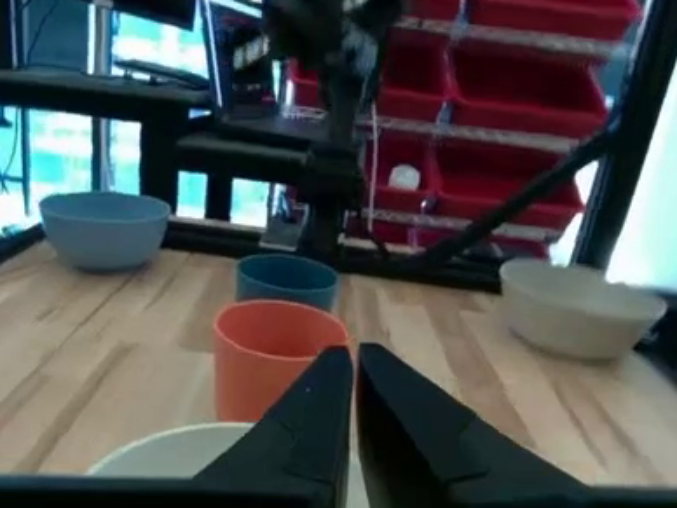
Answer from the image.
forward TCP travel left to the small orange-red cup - 29.9 centimeters.
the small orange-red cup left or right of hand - Left.
